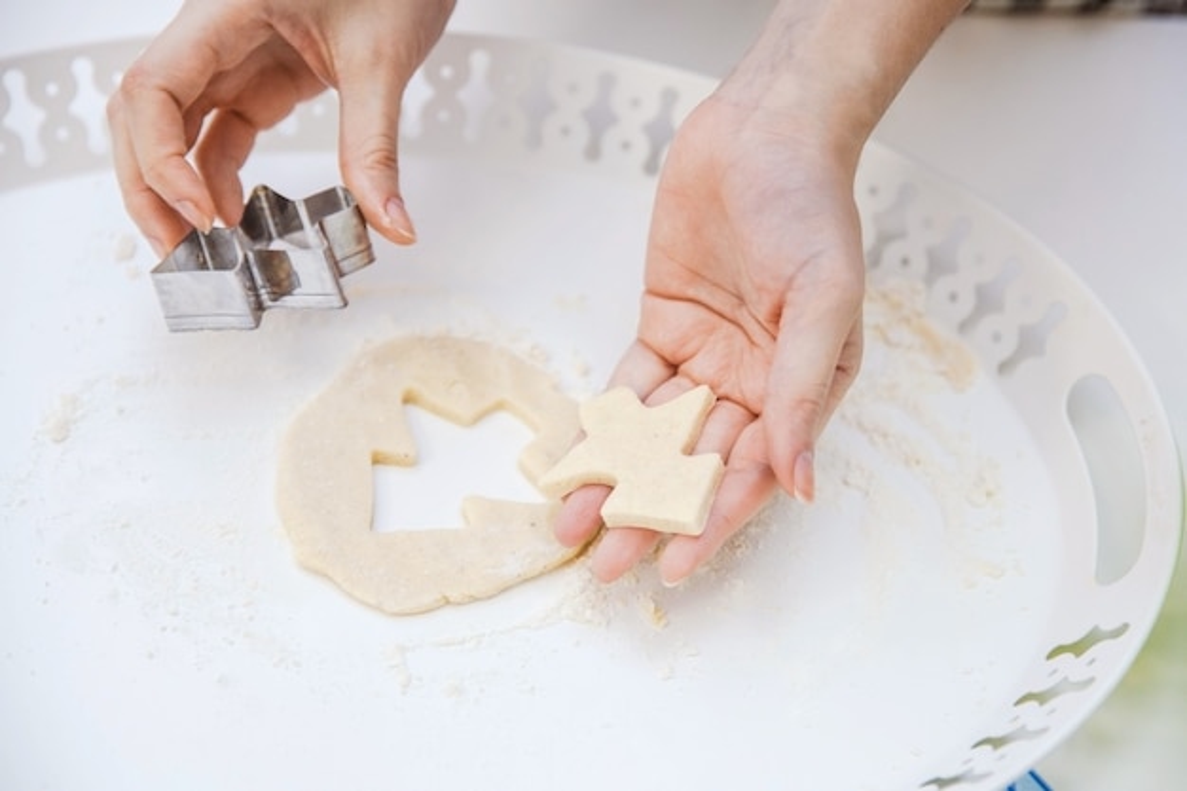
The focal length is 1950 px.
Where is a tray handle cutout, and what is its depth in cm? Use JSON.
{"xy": [1110, 473], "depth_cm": 71.2}
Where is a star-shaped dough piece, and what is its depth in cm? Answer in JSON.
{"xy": [643, 461], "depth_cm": 65.7}
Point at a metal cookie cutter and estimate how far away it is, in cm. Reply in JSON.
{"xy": [264, 262], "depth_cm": 70.8}
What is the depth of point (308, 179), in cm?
79.6
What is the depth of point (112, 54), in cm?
79.6
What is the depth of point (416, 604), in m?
0.66
